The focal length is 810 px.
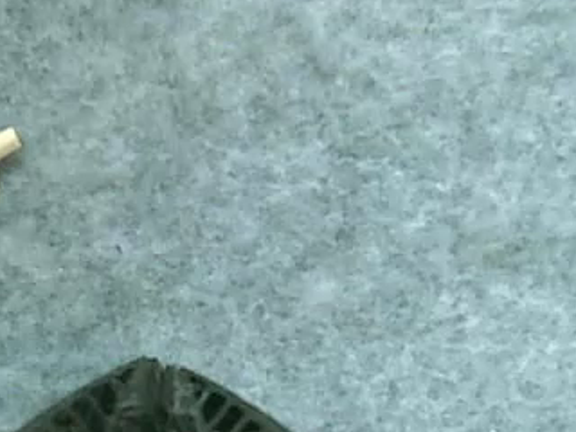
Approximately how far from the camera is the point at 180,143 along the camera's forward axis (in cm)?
14.4

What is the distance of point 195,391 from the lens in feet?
0.362

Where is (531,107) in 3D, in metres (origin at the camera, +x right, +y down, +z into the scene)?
(0.043, -0.019, 0.150)

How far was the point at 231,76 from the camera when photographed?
0.481ft

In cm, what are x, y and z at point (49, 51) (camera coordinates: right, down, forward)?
(-4.3, -3.0, 14.5)

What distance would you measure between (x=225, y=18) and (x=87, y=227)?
46 millimetres

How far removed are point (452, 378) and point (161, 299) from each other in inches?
2.02

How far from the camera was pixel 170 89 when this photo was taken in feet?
0.476

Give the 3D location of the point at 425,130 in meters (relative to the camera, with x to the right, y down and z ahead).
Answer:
(0.024, -0.015, 0.147)

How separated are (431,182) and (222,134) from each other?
0.038 meters

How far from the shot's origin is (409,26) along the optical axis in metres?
0.151

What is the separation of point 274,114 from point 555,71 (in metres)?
0.051

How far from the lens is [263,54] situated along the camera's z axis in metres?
0.148

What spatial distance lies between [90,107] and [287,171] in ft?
0.122

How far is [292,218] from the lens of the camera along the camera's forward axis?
0.469 feet

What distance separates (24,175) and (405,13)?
0.246 feet

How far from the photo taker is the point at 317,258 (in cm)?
14.2

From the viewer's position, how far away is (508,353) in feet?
0.465
